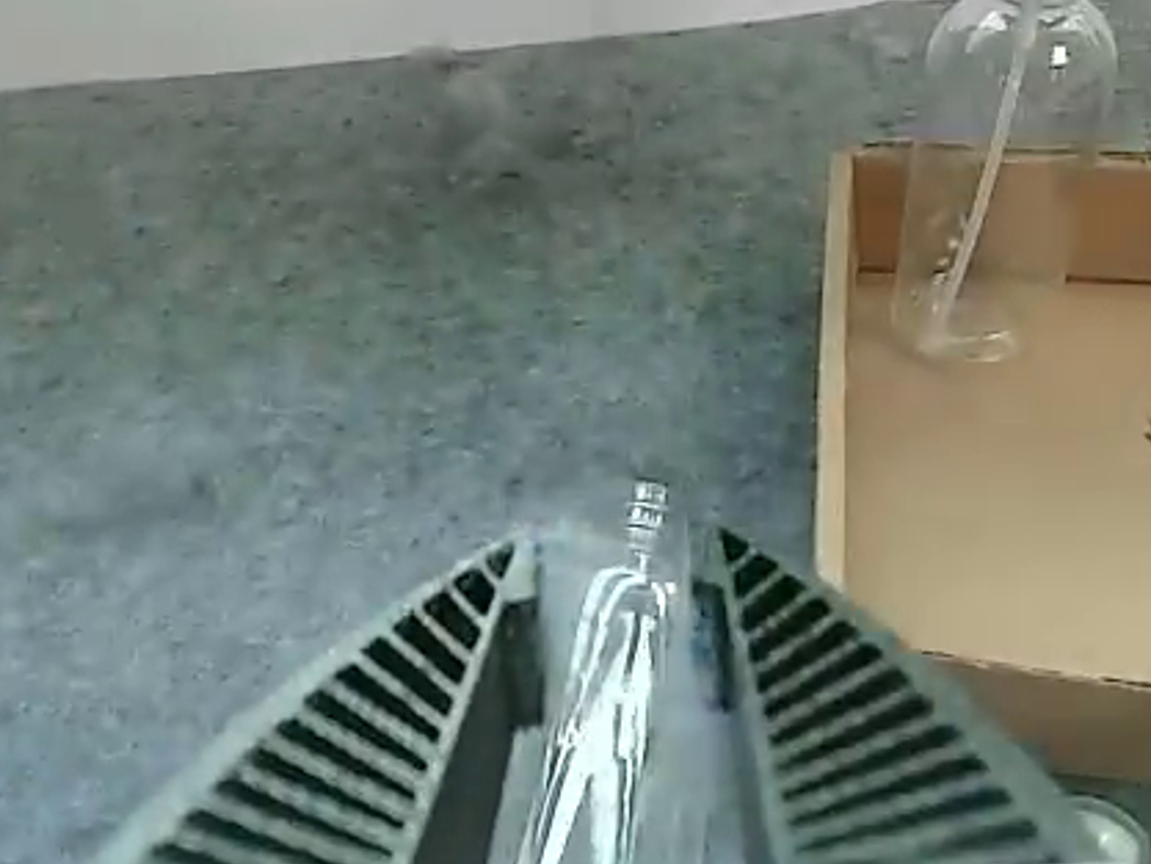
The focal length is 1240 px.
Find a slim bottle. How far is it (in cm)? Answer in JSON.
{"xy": [1022, 59], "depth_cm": 26.8}
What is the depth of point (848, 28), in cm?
44.0
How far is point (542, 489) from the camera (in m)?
0.306
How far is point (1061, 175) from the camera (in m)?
0.289
